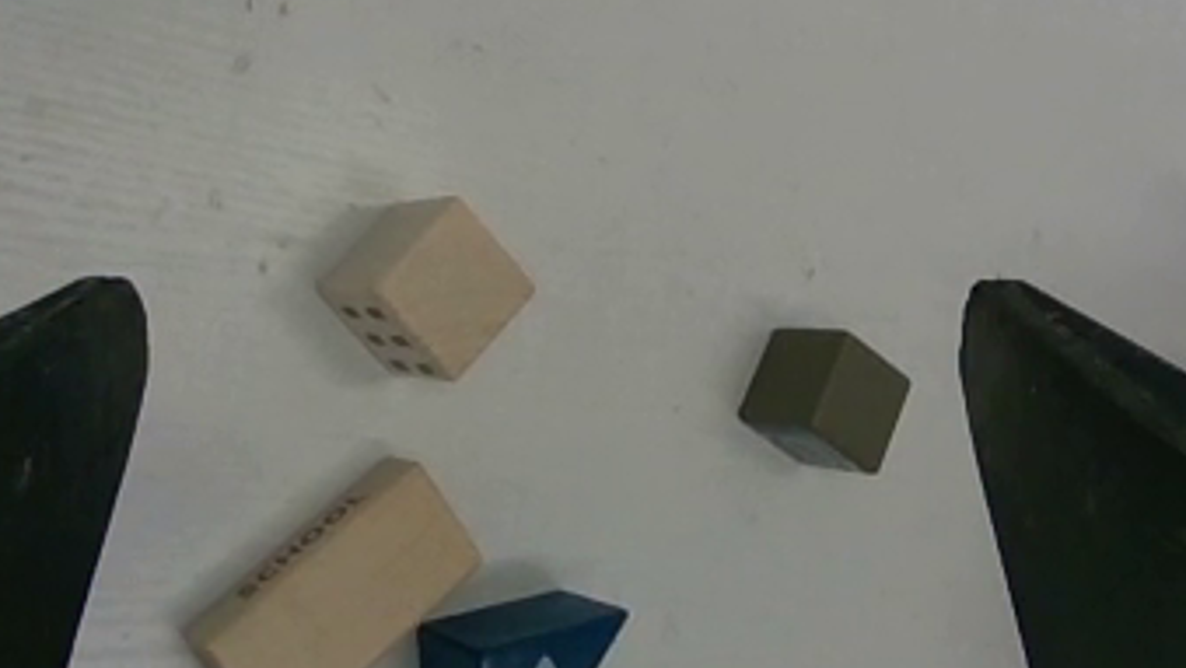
For a person standing where the camera is and facing the same way, which hand, left or right, is farther from the dark grey cube at (827, 393)?
left
Would sliding the dark grey cube at (827, 393) a little leftward in the image bring it nearer to the long tan block at (292, 638)?
yes
Sweeping your eyes across from the right edge, would the long tan block at (292, 638) be seen after or before the midpoint?
after
